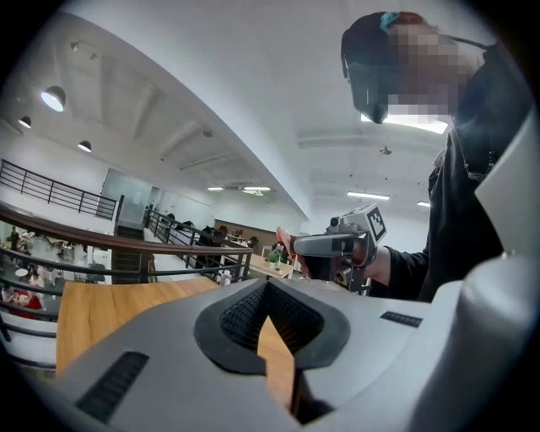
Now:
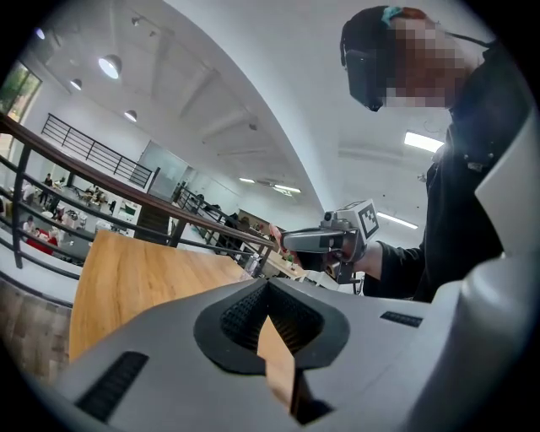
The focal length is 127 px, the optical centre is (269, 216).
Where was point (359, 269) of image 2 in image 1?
[369, 275]
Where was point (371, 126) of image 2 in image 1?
[330, 113]
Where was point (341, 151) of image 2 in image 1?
[304, 142]
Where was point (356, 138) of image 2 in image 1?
[317, 127]
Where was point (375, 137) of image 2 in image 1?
[335, 122]
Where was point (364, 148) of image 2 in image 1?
[326, 134]
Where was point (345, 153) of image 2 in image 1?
[308, 143]
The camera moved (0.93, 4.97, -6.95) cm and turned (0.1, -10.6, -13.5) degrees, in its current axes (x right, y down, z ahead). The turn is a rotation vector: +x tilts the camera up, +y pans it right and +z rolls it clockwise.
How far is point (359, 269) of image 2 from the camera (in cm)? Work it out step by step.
Same point in image 1: (369, 275)
Lens distortion: too large to triangulate
Depth by eye ≈ 22.7 cm
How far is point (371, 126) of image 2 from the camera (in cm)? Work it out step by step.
Same point in image 1: (330, 113)
Lens distortion: too large to triangulate
Depth by eye ≈ 122.0 cm
